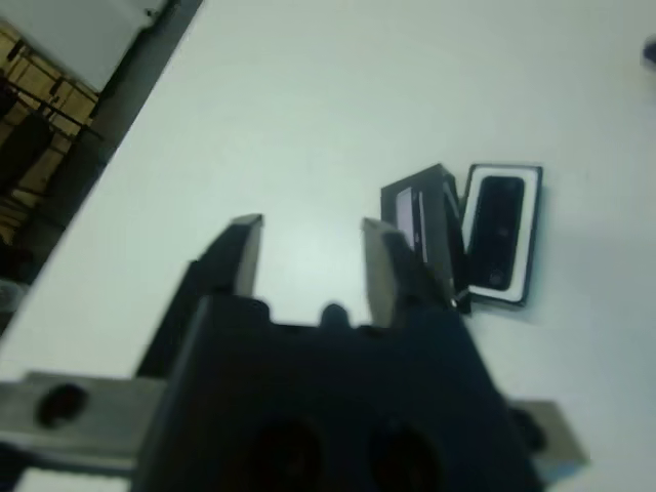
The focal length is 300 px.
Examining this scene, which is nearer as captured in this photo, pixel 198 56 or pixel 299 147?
pixel 299 147

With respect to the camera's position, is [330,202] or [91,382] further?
[330,202]

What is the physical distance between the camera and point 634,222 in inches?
7.97

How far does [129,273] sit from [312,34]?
40.9 centimetres

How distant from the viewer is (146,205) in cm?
44.9

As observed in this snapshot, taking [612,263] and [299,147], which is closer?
[612,263]

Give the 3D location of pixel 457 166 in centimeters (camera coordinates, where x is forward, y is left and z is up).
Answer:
(26.8, -12.8, 7.2)

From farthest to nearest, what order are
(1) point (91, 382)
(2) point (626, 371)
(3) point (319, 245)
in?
(3) point (319, 245) > (2) point (626, 371) > (1) point (91, 382)

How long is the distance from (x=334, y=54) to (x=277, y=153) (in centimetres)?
14.4

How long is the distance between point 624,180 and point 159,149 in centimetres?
55.3

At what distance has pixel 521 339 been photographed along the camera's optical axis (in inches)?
8.30

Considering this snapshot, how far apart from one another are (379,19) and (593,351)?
39.3 centimetres

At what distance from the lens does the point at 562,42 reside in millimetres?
258

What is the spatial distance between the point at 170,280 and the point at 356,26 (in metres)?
0.39

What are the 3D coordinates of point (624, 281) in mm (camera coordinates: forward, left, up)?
(196, -208, -22)

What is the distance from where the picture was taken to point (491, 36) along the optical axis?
0.29m

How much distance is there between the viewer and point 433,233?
0.22 m

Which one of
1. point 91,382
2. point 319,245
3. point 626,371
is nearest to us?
point 91,382

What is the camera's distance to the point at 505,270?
213 millimetres

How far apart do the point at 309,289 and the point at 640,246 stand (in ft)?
0.81

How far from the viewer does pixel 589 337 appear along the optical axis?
19.5 cm

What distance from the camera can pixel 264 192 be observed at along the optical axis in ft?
1.17

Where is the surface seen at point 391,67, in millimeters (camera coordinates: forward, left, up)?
(331, -86, 199)
